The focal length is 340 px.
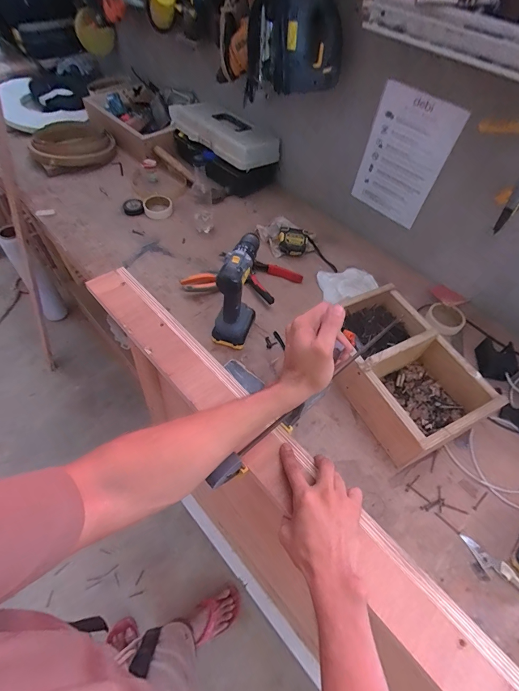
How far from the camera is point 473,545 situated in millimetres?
602

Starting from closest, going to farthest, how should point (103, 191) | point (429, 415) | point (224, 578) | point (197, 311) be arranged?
point (429, 415) < point (197, 311) < point (103, 191) < point (224, 578)

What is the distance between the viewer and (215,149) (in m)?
1.12

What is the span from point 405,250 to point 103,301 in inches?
32.87

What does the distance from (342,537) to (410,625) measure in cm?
12.0

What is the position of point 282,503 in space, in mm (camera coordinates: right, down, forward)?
(30, 212, 461)

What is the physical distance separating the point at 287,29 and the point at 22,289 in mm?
1634

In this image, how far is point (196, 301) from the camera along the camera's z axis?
2.871ft

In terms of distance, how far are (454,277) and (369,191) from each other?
34.2 centimetres

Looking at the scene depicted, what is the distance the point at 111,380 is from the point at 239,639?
1.15 meters

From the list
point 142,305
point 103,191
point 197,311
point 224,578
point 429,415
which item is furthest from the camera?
point 224,578

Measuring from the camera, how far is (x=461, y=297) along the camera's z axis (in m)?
0.94

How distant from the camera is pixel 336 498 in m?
0.42

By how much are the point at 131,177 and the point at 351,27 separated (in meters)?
0.77

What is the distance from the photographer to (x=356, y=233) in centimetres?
108.5

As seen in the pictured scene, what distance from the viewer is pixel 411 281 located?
100.1 centimetres

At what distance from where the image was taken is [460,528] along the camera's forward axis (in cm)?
61.8

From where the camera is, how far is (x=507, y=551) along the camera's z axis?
599 mm

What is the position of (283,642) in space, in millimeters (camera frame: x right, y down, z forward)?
(79, 963, 1117)

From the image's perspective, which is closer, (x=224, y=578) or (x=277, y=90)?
(x=277, y=90)

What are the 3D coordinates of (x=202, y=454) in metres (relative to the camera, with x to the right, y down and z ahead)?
(-0.061, 0.118, 0.373)

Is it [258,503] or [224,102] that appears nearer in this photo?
[224,102]

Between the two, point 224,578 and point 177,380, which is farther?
point 224,578
